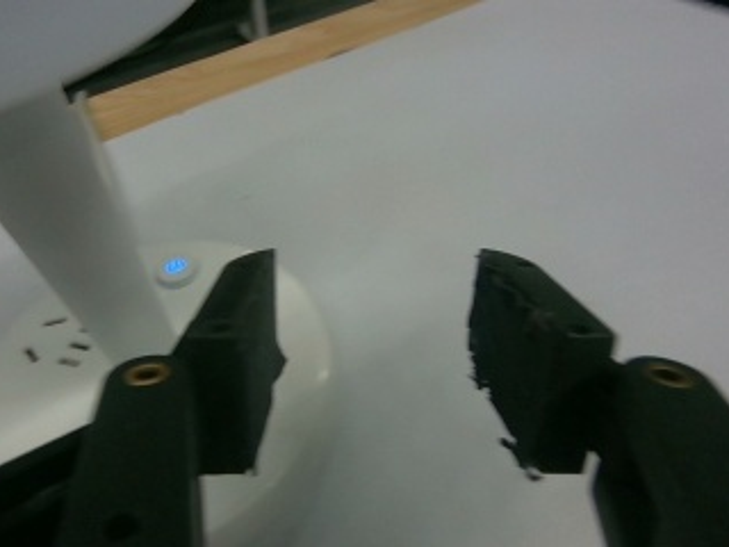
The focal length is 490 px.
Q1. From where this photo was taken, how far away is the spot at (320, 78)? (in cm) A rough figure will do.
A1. 33 cm

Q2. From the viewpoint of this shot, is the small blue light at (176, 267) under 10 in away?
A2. yep

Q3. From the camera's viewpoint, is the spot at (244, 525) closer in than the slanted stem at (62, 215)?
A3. nope

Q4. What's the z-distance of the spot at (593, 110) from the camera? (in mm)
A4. 315 mm

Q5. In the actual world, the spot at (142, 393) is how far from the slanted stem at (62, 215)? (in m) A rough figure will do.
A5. 0.05 m

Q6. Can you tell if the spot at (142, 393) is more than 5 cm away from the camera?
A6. yep

